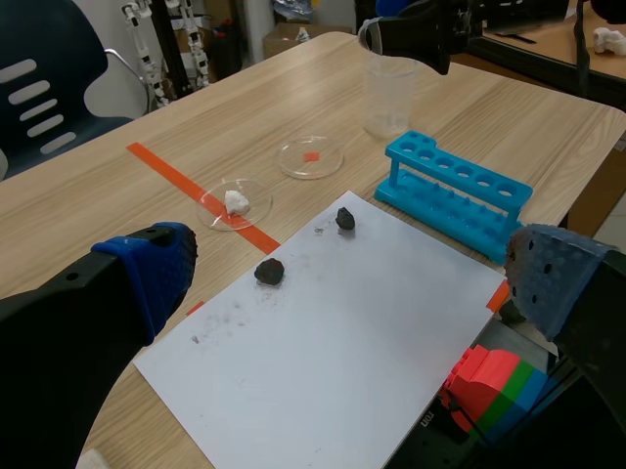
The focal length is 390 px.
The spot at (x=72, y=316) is 25.5 cm above the table.
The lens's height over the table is 31.5 cm.
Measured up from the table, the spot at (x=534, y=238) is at 24.1 cm.
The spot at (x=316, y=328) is 0.0 cm above the table.
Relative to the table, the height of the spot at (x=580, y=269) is 24.8 cm.
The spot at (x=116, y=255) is 25.2 cm above the table.
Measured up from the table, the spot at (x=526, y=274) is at 23.1 cm.
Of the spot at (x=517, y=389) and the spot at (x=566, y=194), the spot at (x=566, y=194) is lower.
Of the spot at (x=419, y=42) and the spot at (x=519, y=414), the spot at (x=519, y=414) is lower.
